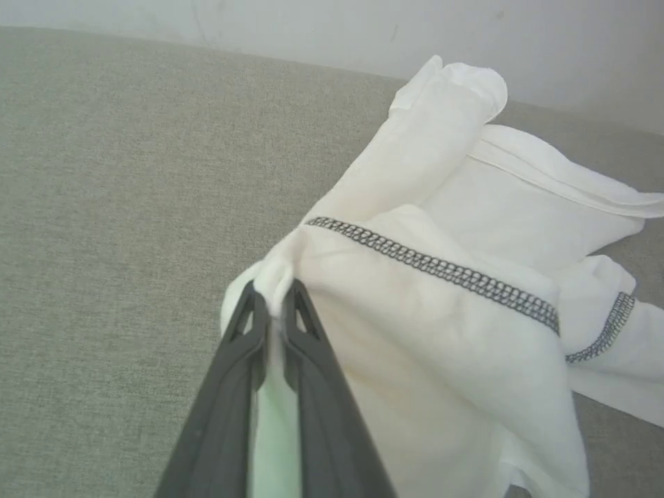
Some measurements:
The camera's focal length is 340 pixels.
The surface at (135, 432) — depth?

Its depth is about 13.9 cm.

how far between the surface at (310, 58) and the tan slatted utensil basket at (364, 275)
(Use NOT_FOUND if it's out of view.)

NOT_FOUND

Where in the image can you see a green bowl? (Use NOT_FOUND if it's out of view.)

NOT_FOUND

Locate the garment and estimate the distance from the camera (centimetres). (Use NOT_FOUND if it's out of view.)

(468, 277), 11.8 cm

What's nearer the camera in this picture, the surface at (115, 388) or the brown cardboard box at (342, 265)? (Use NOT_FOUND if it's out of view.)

NOT_FOUND

